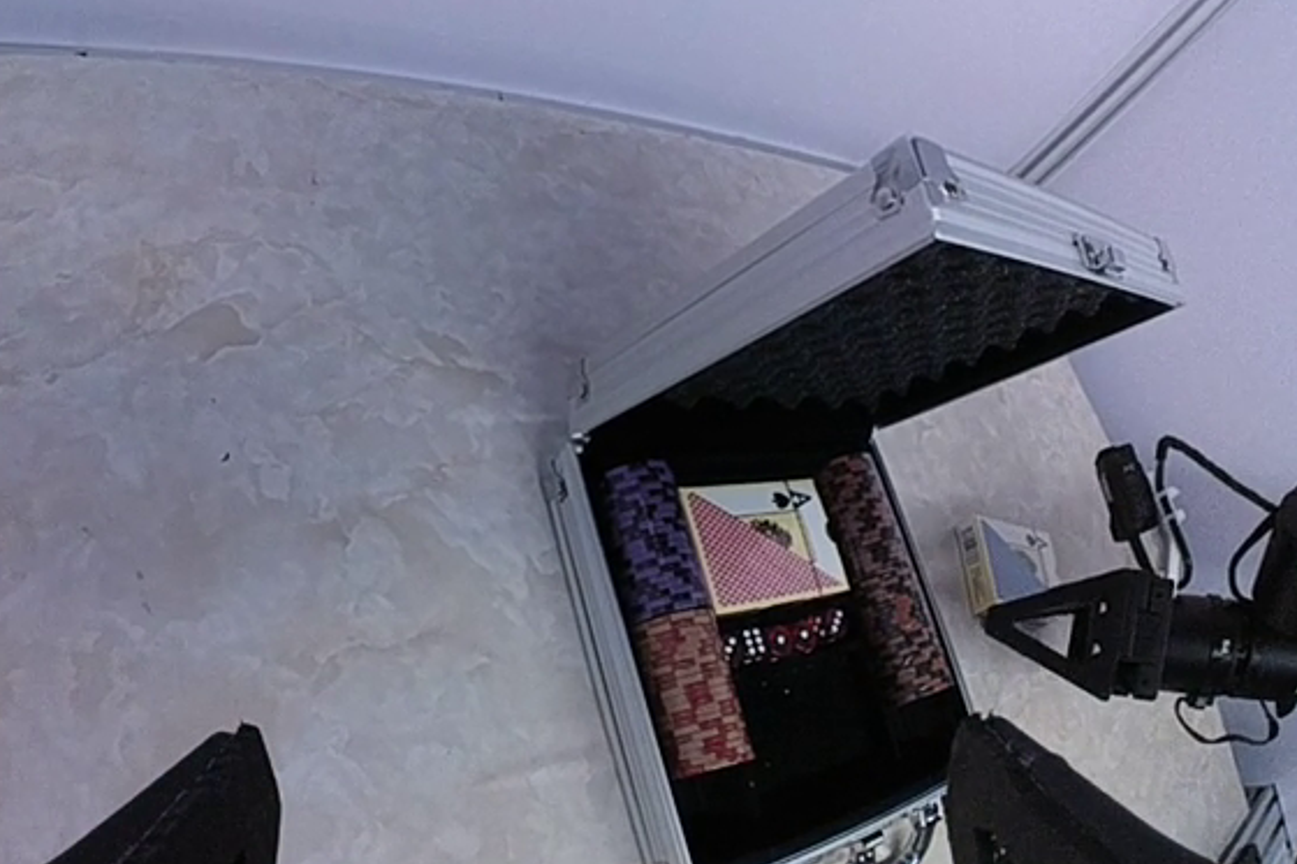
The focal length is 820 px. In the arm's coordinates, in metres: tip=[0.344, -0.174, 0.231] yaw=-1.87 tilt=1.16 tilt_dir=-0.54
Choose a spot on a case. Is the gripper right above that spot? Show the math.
Case: pixel (932, 276)
Going straight down, the gripper lands at: (325, 849)
Error right in the image ≈ 0.118 m
Error up in the image ≈ 0.145 m
Image right, in the arm's axes = (cos(yaw), sin(yaw)) = (cos(-1.87), sin(-1.87)) = (-0.295, -0.956)
Image up, in the arm's axes = (-sin(yaw), cos(yaw)) = (0.956, -0.295)
Move = error right × image right + error up × image up = 0.118 × (-0.295, -0.956) + 0.145 × (0.956, -0.295) = (0.104, -0.156) m
Goal = tip + move = (0.344, -0.174) + (0.104, -0.156) = (0.448, -0.330) m
Distance to move = √(0.104² + (-0.156)²) = 0.187 m
Lined up (within 0.02 m)? 0.187 ≥ 0.02, so no
